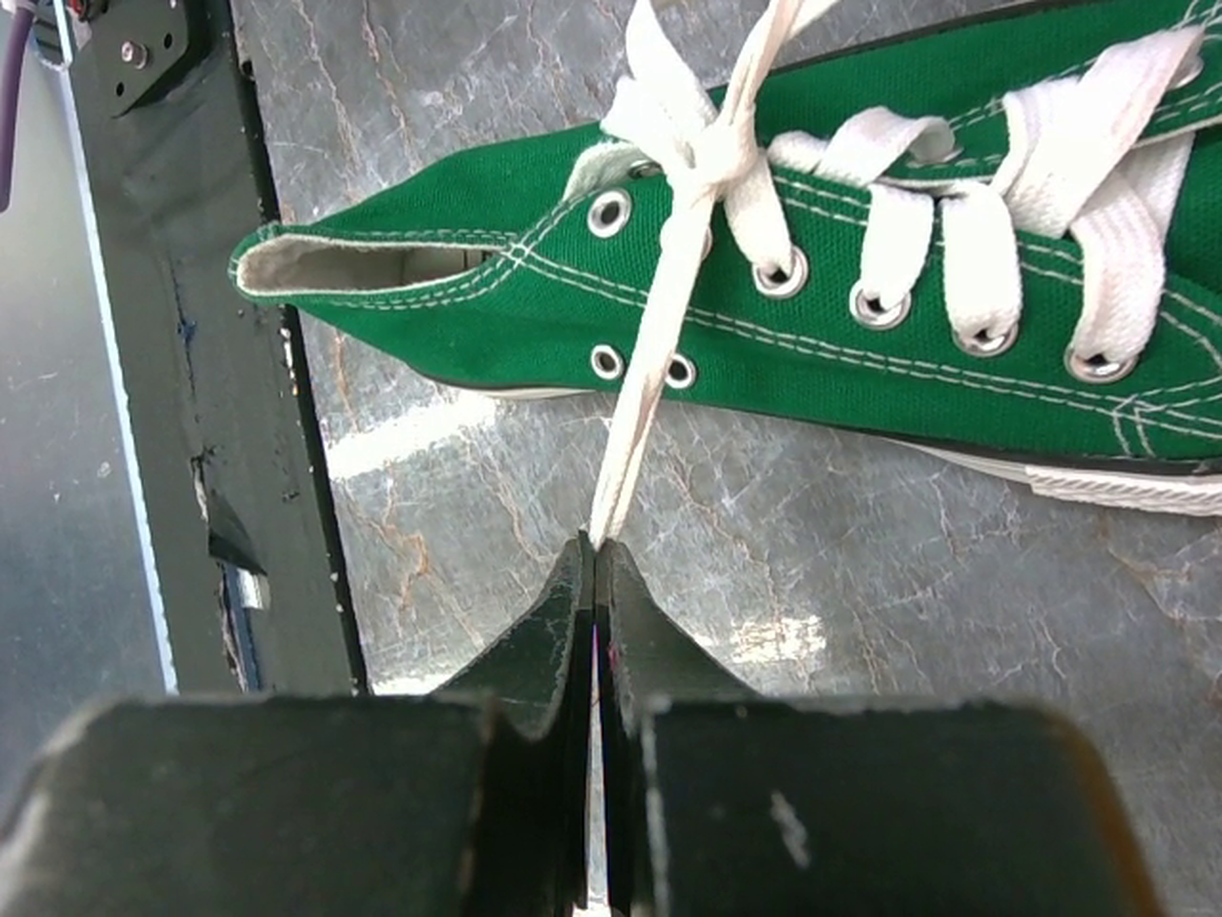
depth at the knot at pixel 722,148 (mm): 120
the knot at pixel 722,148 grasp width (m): 0.011
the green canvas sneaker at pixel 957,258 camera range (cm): 11.6
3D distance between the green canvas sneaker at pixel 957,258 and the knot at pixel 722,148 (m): 0.041
